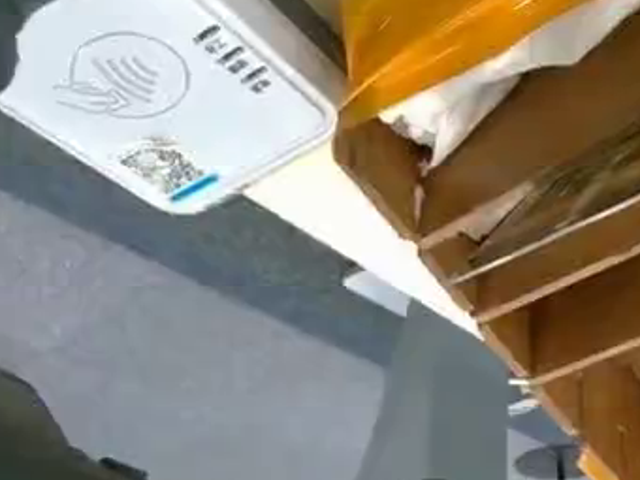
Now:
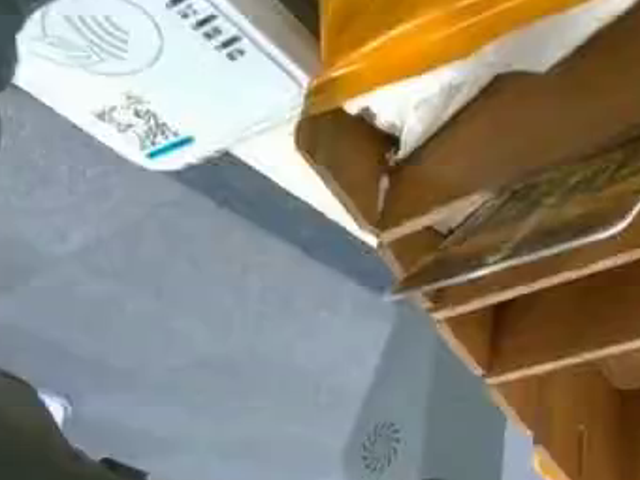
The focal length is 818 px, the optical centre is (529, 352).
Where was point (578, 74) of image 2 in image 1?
[608, 62]
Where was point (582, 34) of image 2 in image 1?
[610, 23]
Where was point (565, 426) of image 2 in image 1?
[606, 426]
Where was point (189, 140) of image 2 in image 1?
[213, 179]
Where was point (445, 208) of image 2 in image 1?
[482, 208]
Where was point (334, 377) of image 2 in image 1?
[324, 448]
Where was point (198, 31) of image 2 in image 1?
[224, 65]
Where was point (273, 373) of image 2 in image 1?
[263, 449]
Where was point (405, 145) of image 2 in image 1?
[438, 153]
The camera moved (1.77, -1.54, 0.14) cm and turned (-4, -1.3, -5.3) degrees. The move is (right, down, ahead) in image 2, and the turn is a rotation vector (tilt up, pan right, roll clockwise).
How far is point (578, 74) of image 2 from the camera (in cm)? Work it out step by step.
Match in image 1: (608, 62)
Lens distortion: small
With the camera's turn undone = (608, 62) rotated by (4, 1.3, 5.3) degrees = (659, 5)
Parallax in x = 659 - 578 = 81 px
Pixels from centre = 659 - 529 = 130 px
Depth = (focal length * move right - pixels from centre * move ahead) / parallax = (818 * 1.77 - 130 * 0.14) / 81 = (1447.86 - 18.2) / 81 = 1429.66 / 81 = 17.7 cm
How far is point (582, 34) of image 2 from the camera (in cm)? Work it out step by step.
Match in image 1: (610, 23)
Lens distortion: small
With the camera's turn undone = (610, 23) rotated by (4, 1.3, 5.3) degrees = (665, -36)
Parallax in x = 665 - 582 = 83 px
Pixels from centre = 665 - 529 = 136 px
Depth = (focal length * move right - pixels from centre * move ahead) / parallax = (818 * 1.77 - 136 * 0.14) / 83 = (1447.86 - 19.04) / 83 = 1428.82 / 83 = 17.2 cm
